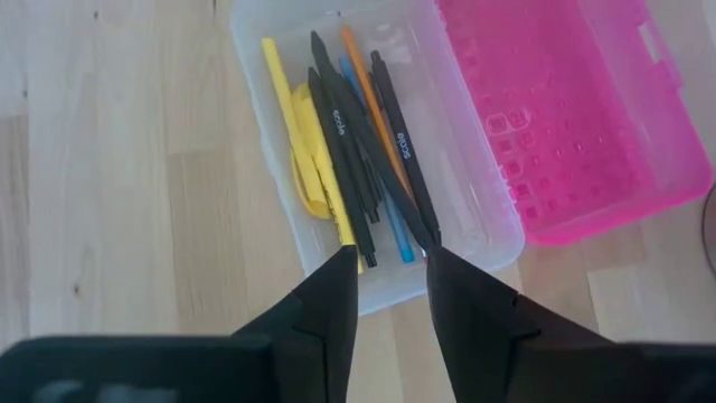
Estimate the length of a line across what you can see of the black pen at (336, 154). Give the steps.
Actual span ≈ 14.4 cm
Edge pixels: (311, 69), (371, 266)
Span in pixels = √((371 - 311)² + (266 - 69)²) = 206 px
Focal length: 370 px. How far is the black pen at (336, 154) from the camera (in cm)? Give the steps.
Depth = focal length × actual span / span in pixels = 370 × 14.4 / 206 = 25.9 cm
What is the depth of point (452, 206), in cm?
25.9
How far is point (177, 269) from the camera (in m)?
0.244
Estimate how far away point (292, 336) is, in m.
0.057
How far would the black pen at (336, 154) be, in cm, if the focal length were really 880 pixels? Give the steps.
Depth = focal length × actual span / span in pixels = 880 × 14.4 / 206 = 61.5 cm
